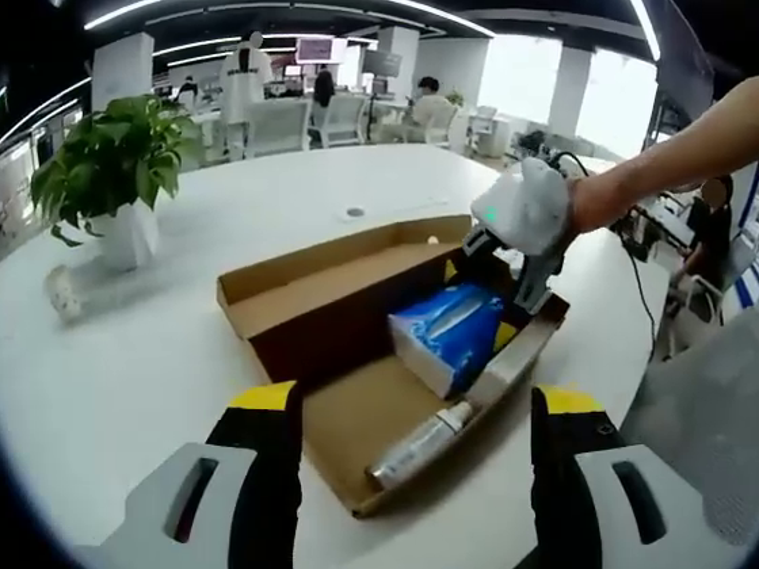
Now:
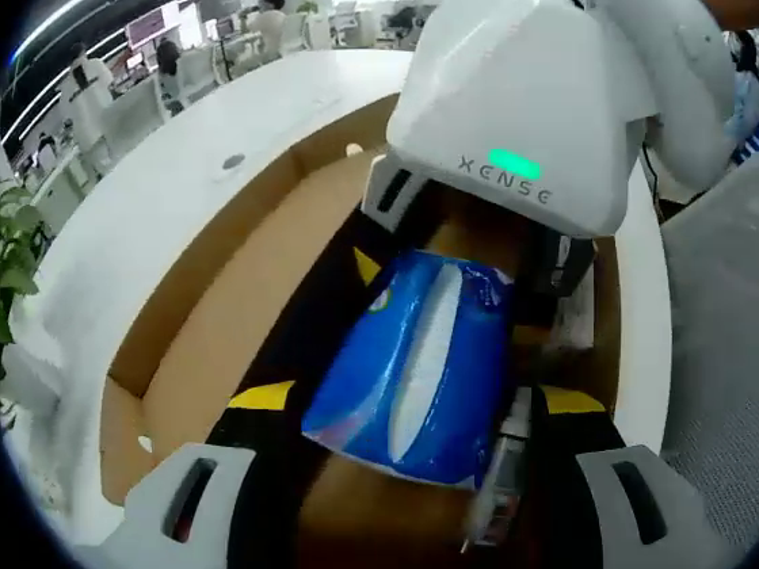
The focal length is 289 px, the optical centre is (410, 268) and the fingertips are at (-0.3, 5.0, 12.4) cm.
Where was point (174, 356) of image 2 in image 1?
[264, 298]
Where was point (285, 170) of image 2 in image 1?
[386, 235]
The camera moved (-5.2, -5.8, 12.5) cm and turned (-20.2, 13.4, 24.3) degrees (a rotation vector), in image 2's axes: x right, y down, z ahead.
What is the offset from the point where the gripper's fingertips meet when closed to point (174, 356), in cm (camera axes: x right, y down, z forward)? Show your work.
In image 1: (264, 298)
Lens distortion: too large to triangulate
Depth ≈ 16.2 cm
Right of the camera ≈ -18.7 cm
Down from the camera ≈ 7.0 cm
From the fingertips = (right, down, depth) - fingertips = (-18.7, 7.0, 16.2) - (-0.3, 5.0, 12.4) = (-18.4, 2.0, 3.8) cm
Between the fingers? no
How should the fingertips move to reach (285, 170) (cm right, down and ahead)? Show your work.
In image 1: (386, 235)
Lens distortion: too large to triangulate
Depth ≈ 27.1 cm
Right of the camera ≈ -13.2 cm
Down from the camera ≈ -10.4 cm
From the fingertips = (right, down, depth) - fingertips = (-13.2, -10.4, 27.1) - (-0.3, 5.0, 12.4) = (-12.9, -15.4, 14.7) cm
Between the fingers? no
